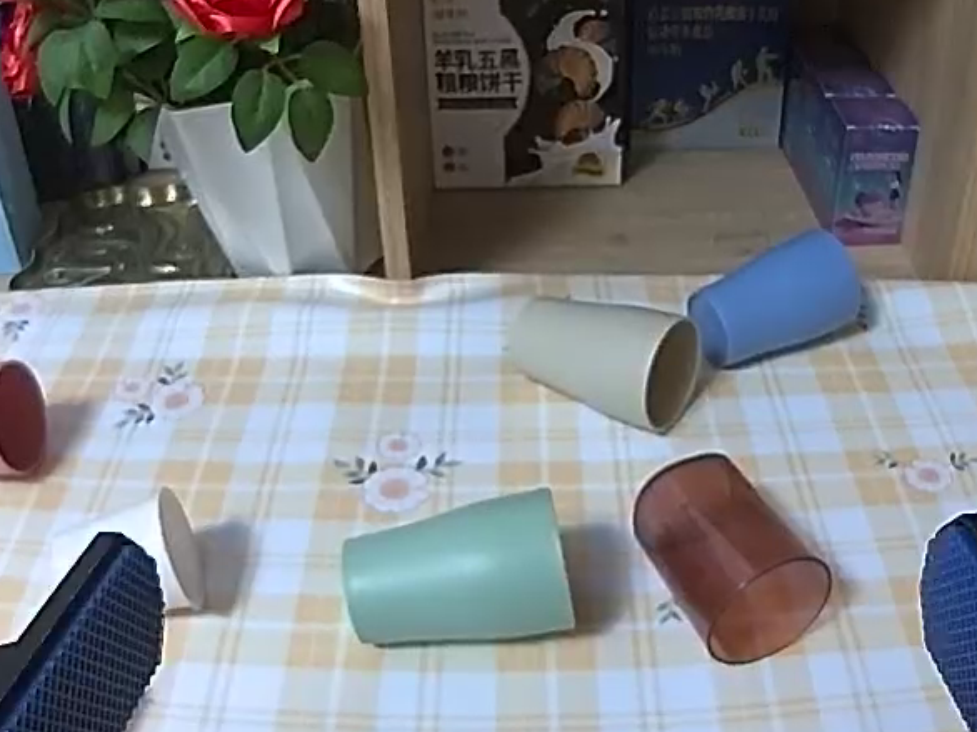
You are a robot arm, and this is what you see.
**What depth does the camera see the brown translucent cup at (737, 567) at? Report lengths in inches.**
Its depth is about 17.8 inches.

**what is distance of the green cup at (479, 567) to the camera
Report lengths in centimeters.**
46.3 centimeters from the camera.

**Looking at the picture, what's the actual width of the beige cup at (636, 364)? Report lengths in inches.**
About 2.5 inches across.

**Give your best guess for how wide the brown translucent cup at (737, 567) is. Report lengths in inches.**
I'd say 2.5 inches.

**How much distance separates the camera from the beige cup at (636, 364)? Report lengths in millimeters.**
The beige cup at (636, 364) sits about 594 millimeters away.

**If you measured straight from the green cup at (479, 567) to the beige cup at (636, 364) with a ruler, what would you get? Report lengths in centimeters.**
Estimated: 17.7 centimeters.

